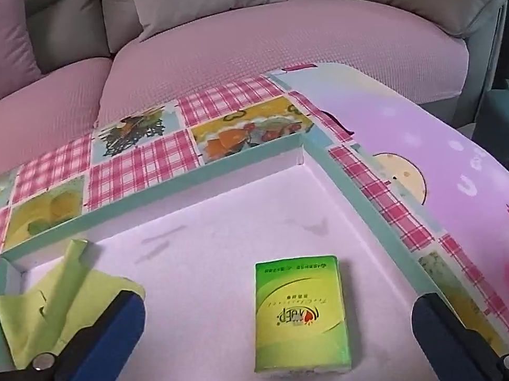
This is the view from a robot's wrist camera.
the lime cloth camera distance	0.195 m
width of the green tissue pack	0.045 m
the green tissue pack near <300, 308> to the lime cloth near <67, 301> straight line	0.174 m
